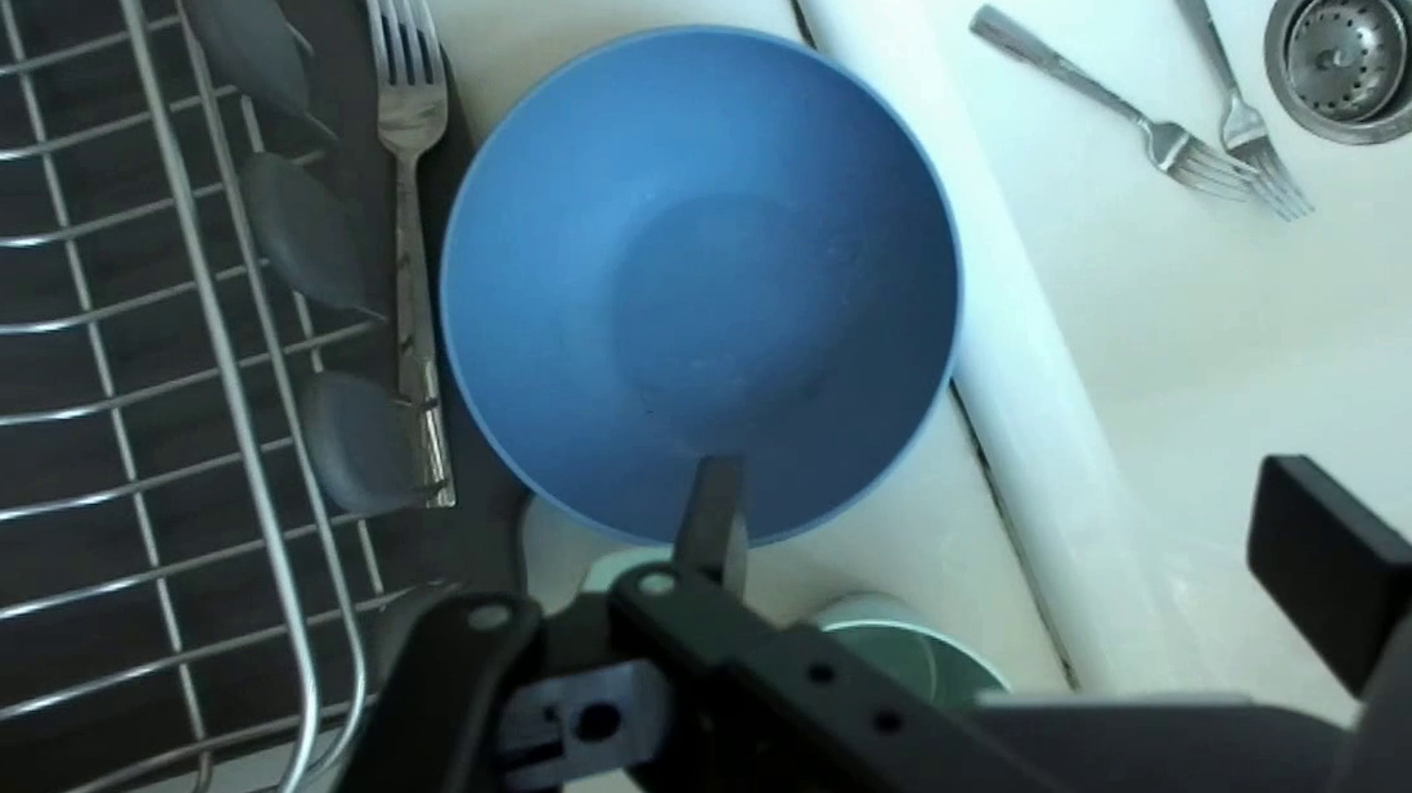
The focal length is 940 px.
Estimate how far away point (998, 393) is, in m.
0.351
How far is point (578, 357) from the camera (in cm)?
35.1
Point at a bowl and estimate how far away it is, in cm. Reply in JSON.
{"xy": [701, 285], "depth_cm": 36.9}
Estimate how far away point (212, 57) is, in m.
0.244
